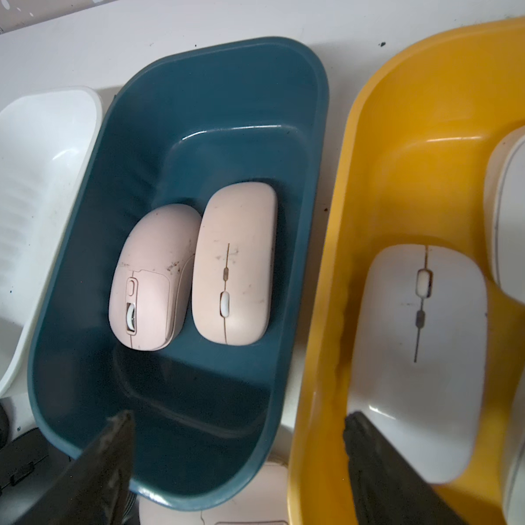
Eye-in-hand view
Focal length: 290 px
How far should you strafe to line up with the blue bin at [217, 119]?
Left: 2.1 cm.
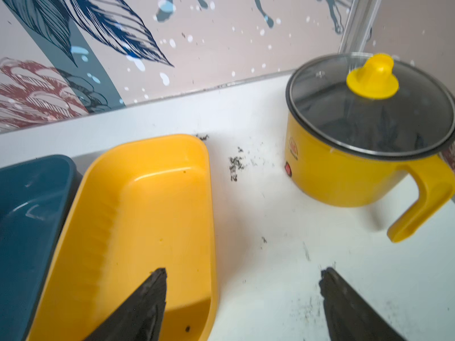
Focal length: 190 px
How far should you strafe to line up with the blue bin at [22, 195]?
Left: 34.1 cm.
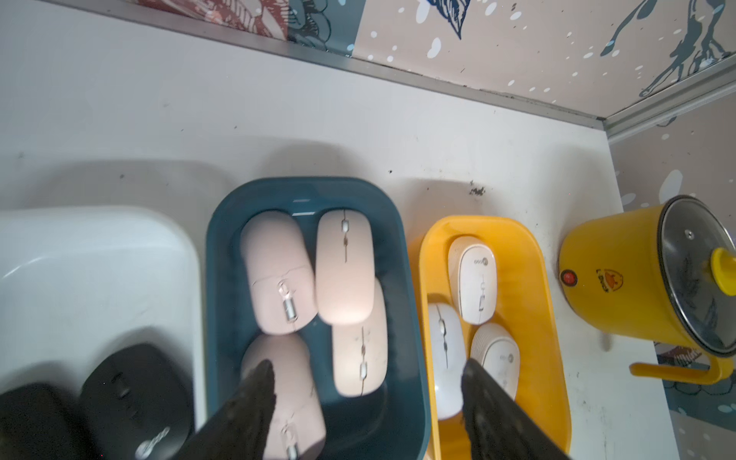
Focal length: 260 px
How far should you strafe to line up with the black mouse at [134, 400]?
Left: 16.9 cm.
